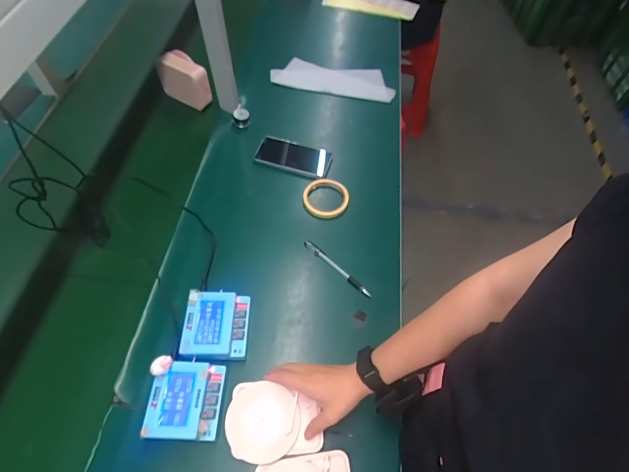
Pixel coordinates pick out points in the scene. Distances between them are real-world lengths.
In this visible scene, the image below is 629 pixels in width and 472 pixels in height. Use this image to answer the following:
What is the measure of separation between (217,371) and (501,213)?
1560 millimetres

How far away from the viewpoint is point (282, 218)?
0.758 meters

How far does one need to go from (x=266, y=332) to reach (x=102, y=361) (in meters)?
0.265

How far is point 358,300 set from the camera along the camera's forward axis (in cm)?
66.1

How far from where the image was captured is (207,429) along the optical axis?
514 mm

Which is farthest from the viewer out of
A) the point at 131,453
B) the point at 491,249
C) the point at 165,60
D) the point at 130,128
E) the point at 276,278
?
the point at 491,249

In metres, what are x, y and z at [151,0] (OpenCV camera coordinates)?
(-0.422, -0.609, 0.953)

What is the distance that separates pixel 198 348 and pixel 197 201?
30.7 cm

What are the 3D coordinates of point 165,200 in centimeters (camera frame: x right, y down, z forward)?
(-30.3, -7.3, 75.0)

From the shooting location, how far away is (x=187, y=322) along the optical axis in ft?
1.911

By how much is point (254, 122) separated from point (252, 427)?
2.188 feet

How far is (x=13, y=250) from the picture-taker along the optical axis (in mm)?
699

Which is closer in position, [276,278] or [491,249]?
[276,278]

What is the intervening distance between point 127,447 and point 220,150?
57.5 centimetres

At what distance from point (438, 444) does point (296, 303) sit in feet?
1.089

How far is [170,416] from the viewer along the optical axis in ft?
1.683

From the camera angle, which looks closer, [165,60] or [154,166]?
[165,60]

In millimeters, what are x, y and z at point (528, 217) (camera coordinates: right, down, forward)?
(990, -85, 1699)

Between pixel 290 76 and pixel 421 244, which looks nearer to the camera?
pixel 290 76

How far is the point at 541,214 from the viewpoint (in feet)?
5.559

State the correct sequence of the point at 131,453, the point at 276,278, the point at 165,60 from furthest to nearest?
1. the point at 165,60
2. the point at 276,278
3. the point at 131,453

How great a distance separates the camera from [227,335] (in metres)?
0.583

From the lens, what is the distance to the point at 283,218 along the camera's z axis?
2.482 feet
